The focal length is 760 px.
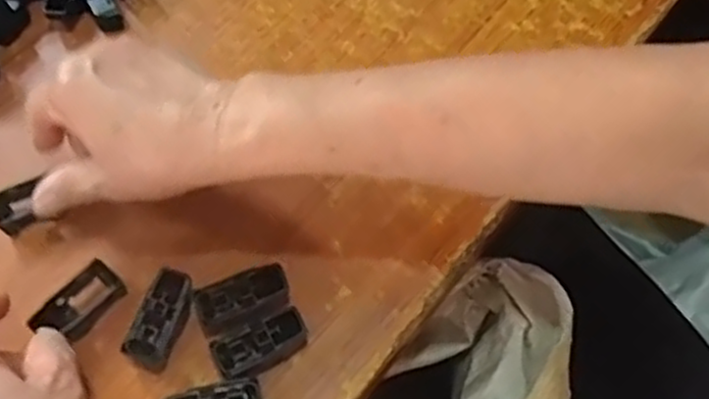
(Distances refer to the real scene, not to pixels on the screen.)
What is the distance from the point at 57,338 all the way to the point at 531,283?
0.908 ft

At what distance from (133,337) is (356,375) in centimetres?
11.9

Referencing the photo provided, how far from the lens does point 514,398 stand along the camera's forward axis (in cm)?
47.1

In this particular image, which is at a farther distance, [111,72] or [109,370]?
[109,370]

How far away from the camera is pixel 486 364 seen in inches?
18.93

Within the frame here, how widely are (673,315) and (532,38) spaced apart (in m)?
0.231

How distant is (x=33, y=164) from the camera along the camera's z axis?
0.462 meters

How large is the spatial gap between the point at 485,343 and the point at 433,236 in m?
0.095

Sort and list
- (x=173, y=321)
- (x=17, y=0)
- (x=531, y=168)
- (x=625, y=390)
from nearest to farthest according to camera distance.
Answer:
(x=531, y=168)
(x=173, y=321)
(x=17, y=0)
(x=625, y=390)

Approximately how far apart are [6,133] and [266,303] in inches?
8.10

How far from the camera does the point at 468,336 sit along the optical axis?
0.519 metres

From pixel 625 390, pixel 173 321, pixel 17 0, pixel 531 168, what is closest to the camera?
pixel 531 168

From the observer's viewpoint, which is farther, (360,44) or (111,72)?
(360,44)

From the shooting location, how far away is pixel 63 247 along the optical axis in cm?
44.2

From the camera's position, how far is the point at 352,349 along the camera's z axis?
414 mm

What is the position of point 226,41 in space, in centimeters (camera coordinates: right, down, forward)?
(-8.5, -10.4, 50.2)

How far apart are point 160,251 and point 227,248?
3.9cm

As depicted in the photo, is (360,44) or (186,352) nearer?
(186,352)

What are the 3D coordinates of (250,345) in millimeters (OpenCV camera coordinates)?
(-54, 76, 397)

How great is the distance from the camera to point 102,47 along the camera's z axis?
1.228 ft

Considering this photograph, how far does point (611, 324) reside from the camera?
0.575 meters

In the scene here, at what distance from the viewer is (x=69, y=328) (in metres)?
0.417

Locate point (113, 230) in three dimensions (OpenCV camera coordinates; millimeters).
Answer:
(-142, 18, 447)
